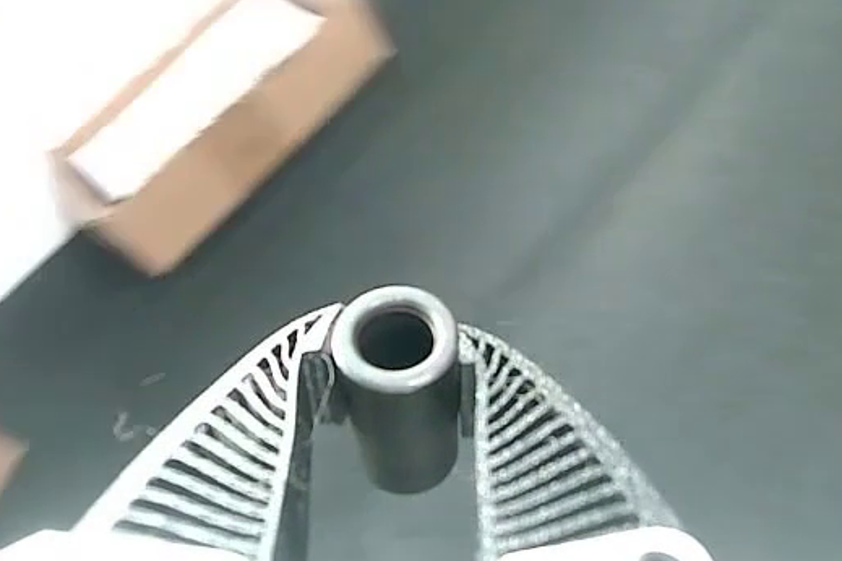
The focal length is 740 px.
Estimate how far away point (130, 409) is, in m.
0.42
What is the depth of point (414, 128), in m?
0.45
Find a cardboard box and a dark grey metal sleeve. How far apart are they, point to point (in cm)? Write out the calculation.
Cardboard box: at (164, 221), depth: about 45.8 cm
Dark grey metal sleeve: at (395, 336), depth: about 12.8 cm
Gap in the image plane: about 15.1 cm
Depth gap = 45.8 - 12.8 = 33.0 cm
Distance = sqrt(gap in the image plane^2 + depth gap^2) = sqrt(15.1^2 + 33.0^2) = 36.3 cm
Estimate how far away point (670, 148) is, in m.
0.36
